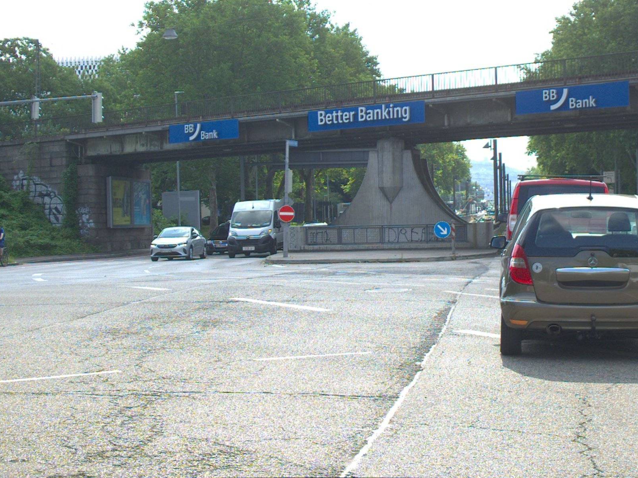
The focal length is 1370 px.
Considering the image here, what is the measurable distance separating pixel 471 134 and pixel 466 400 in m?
51.2

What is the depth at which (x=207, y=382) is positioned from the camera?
1254cm

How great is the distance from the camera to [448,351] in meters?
15.0

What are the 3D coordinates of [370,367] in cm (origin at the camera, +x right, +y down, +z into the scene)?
(51, 127, 1361)

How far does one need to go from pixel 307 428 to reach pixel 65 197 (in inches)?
2657

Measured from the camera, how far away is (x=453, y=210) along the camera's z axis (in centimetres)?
5951

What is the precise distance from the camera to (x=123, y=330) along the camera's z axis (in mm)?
17185

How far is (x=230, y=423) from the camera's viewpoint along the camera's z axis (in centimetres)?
1037

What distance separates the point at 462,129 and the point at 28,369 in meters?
47.6

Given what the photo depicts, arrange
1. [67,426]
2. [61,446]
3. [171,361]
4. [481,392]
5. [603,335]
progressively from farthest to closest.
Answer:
[171,361]
[603,335]
[481,392]
[67,426]
[61,446]

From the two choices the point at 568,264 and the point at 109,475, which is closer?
the point at 109,475

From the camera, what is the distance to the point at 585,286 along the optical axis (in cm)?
1325

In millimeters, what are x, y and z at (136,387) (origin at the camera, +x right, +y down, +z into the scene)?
(-1642, 1331, 12337)

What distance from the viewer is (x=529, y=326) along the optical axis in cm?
1332

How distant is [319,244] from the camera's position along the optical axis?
57543 millimetres

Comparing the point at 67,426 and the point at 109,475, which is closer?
the point at 109,475

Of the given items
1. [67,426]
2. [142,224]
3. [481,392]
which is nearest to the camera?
[67,426]

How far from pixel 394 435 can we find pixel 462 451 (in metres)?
0.74

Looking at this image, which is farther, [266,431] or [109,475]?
[266,431]

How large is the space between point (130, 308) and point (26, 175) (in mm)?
59877

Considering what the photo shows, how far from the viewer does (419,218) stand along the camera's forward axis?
59.7 meters

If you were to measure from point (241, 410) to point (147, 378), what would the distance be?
84.3 inches

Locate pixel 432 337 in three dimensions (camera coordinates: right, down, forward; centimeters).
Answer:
(134, 116, 1623)
